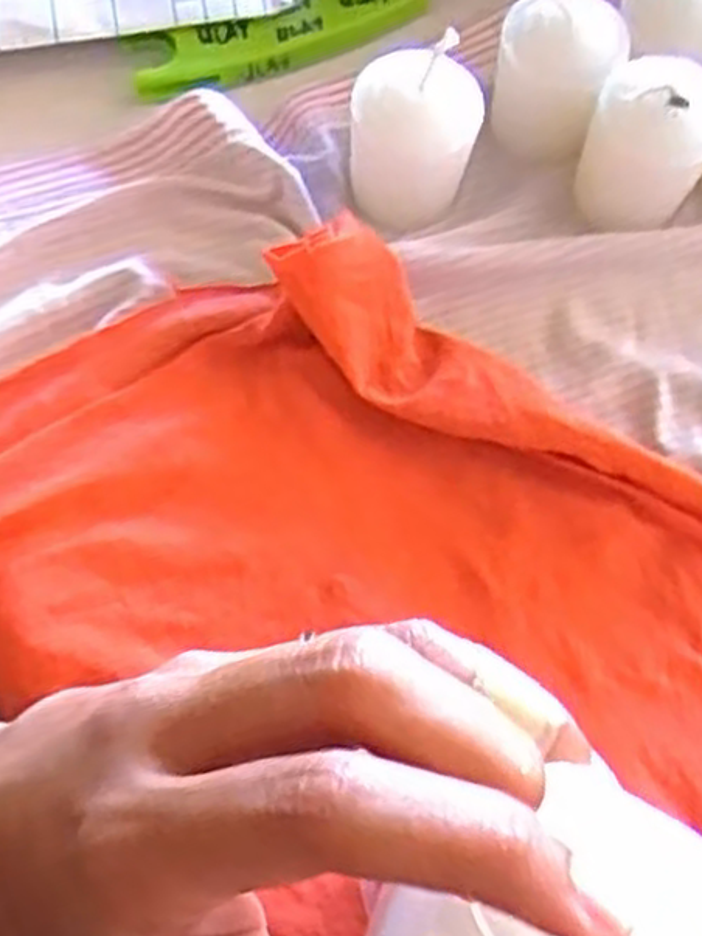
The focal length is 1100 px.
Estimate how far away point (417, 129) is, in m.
0.318
